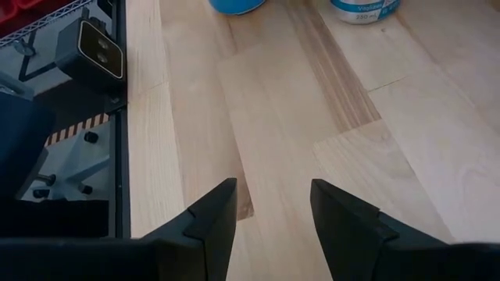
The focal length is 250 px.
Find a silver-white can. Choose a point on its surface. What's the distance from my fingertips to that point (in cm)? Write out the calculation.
Where the fingertips would meet: at (274, 185), depth ≈ 10.9 cm
Silver-white can: at (360, 12), depth ≈ 17.9 cm
Ahead = object depth - fingertip depth = 17.9 - 10.9 = 7.0 cm
Right of the fingertips ≈ 6.8 cm
Down from the fingertips ≈ -11.2 cm
Total distance = √(ahead² + right² + down²) = √(7.0² + 6.8² + (-11.2)²) = 14.9 cm
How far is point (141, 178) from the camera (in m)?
0.193
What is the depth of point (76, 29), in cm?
20.5
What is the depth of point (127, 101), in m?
0.231
